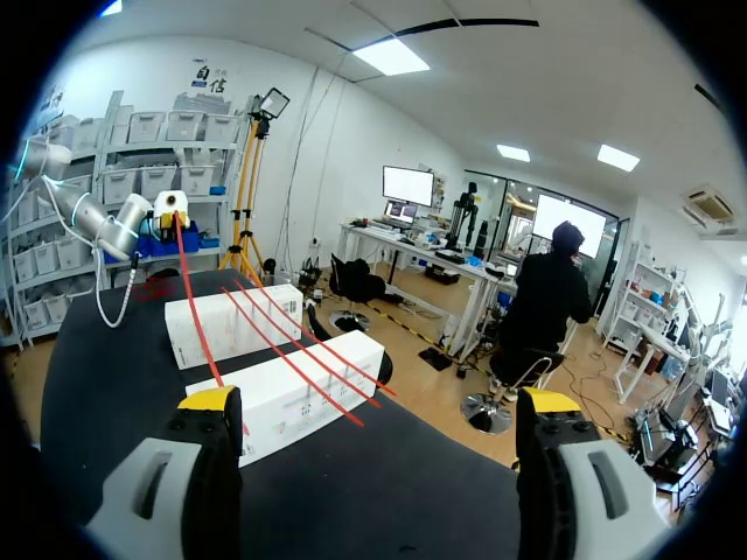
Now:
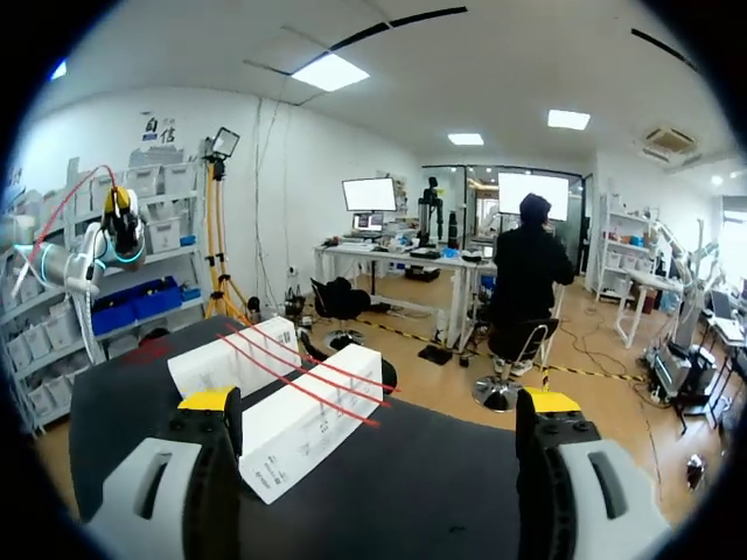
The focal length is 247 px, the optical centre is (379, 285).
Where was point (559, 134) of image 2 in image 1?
[606, 171]
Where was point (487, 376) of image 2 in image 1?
[480, 393]
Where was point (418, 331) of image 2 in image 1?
[424, 331]
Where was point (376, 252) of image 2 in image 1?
[402, 243]
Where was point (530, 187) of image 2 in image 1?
[567, 215]
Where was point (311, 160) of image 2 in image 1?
[357, 138]
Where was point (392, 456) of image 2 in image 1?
[368, 455]
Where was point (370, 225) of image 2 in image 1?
[402, 215]
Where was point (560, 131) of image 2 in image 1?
[608, 168]
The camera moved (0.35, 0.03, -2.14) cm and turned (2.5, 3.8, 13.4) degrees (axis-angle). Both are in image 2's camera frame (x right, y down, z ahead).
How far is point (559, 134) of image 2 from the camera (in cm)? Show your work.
Match in image 1: (606, 171)
Lens distortion: too large to triangulate
Depth ~ 254.8 cm
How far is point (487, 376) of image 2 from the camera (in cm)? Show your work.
Match in image 1: (480, 393)
Lens distortion: too large to triangulate
Depth ~ 158.2 cm
